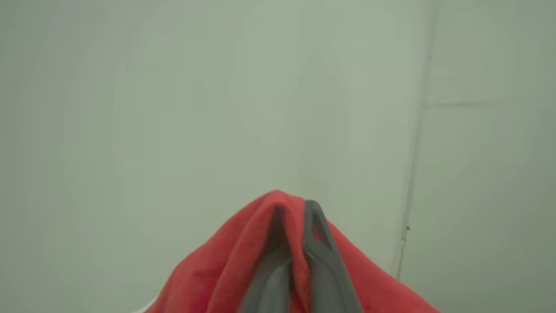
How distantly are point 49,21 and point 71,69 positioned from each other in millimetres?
56

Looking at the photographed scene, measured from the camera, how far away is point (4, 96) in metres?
0.34

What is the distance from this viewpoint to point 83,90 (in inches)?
15.09

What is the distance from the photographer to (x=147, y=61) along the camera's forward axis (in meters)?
0.41

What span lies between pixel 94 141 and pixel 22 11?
16.5 centimetres

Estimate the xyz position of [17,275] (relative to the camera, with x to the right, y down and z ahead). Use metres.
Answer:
(-0.361, 0.163, 0.363)

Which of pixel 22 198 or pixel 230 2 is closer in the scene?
pixel 22 198

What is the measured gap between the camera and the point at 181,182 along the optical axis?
0.45m

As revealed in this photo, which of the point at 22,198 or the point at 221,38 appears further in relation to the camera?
the point at 221,38

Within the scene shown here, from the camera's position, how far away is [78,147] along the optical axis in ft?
1.27

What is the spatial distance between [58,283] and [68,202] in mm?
125

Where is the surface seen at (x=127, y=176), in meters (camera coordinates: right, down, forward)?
(-0.226, 0.031, 0.415)

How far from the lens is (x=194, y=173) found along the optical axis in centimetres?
46.4

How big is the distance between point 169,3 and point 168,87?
0.12 metres

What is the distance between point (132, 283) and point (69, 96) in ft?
0.98

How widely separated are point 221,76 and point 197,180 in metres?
0.18

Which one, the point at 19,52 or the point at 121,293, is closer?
the point at 19,52

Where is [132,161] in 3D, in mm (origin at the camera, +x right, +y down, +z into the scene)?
(-218, 9, 416)

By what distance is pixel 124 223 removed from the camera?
1.385ft

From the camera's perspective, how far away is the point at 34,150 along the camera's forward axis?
0.37 m

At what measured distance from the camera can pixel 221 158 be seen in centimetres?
49.0
